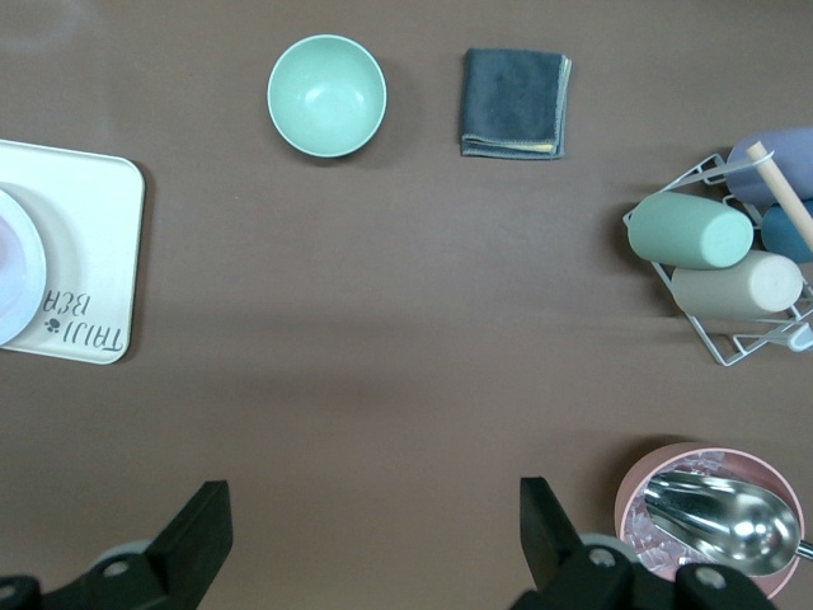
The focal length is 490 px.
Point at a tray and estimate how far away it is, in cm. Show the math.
Pixel: (83, 197)
Edge pixels: (53, 356), (73, 152)
Size in the image = √((73 - 53)² + (356 - 152)²) = 205 px
Physical size ≈ 26.4 cm
Distance = focal length × physical size / size in the image = 490 × 26.4 / 205 = 63.1 cm
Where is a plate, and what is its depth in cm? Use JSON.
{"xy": [20, 244], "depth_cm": 63.1}
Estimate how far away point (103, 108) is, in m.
0.614
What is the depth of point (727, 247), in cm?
44.7
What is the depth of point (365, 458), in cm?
63.9
